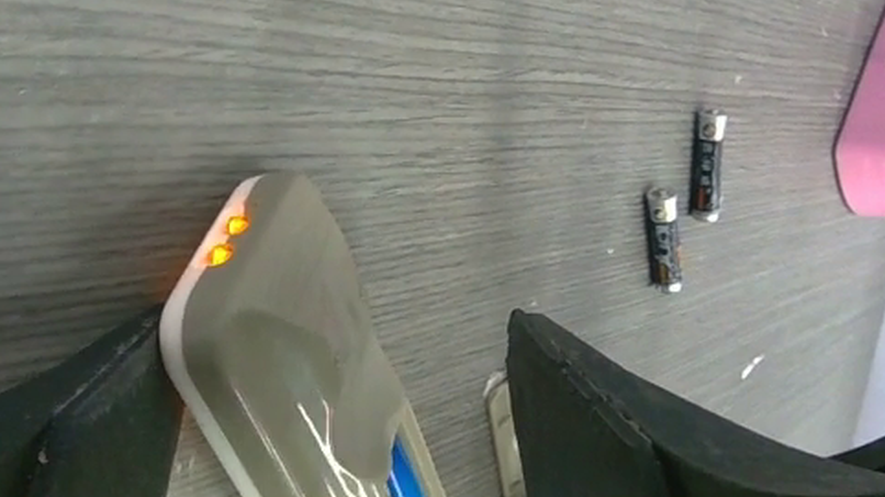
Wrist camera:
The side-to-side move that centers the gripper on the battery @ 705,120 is 5.2 inches to the right.
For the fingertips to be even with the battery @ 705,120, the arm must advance 5.4 inches.
